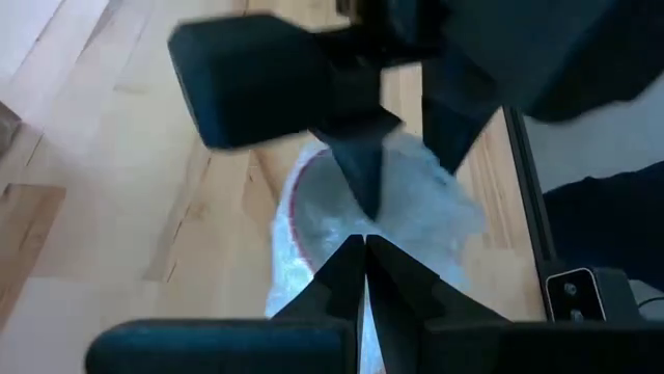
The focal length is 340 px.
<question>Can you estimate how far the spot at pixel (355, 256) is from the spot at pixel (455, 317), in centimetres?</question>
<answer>3.3 centimetres</answer>
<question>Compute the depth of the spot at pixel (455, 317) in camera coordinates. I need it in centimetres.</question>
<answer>5.8 centimetres</answer>
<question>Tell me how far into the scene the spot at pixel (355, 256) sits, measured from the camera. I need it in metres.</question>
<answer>0.086 metres</answer>
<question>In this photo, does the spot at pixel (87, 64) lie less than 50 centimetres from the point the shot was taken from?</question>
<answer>yep</answer>
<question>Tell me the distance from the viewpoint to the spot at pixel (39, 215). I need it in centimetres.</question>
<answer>27.3 centimetres</answer>
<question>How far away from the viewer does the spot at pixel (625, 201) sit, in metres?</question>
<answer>0.472 metres</answer>
